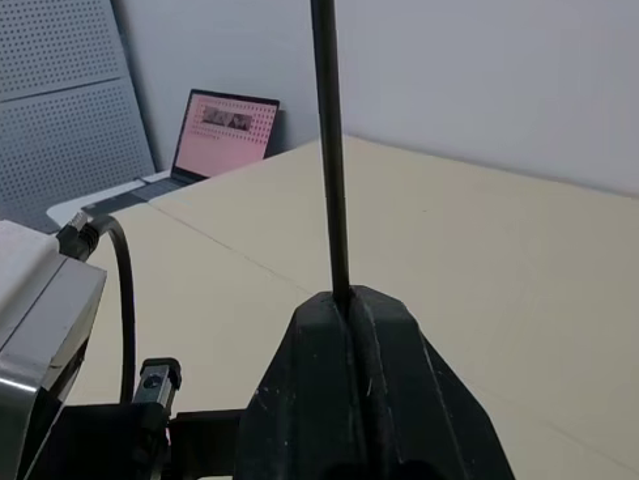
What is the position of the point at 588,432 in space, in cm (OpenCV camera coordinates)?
(16.5, 11.8, 31.6)

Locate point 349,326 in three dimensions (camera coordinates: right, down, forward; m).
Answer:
(0.005, 0.015, 0.087)

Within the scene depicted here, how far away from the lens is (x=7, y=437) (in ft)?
0.313

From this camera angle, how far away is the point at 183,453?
0.168m

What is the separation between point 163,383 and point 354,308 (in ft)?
0.389

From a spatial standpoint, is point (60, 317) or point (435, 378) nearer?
point (435, 378)

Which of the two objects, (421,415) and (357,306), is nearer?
(421,415)

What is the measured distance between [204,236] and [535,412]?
0.403 meters

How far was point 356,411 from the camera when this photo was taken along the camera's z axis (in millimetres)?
63

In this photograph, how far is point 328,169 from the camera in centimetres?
8.8

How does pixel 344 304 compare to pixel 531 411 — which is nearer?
pixel 344 304

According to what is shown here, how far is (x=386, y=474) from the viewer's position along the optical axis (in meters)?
0.060

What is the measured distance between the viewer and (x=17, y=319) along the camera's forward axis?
102mm

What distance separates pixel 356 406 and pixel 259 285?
432 millimetres

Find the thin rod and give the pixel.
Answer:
(327, 128)

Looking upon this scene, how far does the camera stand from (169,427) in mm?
167

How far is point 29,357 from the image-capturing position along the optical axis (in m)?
0.097

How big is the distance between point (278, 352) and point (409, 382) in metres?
0.020
